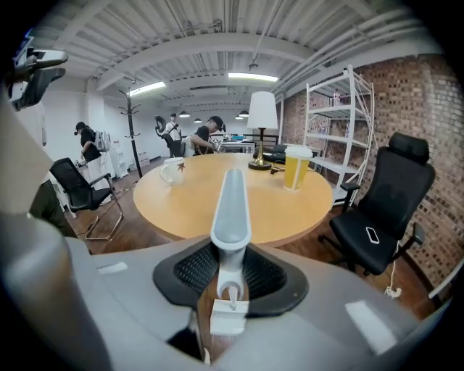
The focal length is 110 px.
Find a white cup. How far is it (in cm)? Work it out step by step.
Pixel: (171, 173)
Edge pixels: (159, 171), (183, 171)
Span in the image = 183 − 159 = 24 px
Physical span ≈ 7.8 cm
Distance = focal length × physical span ÷ span in the image = 110 × 7.8 ÷ 24 = 35.8 cm
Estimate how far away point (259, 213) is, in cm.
24.2
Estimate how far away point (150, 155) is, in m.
4.021
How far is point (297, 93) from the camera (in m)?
2.346
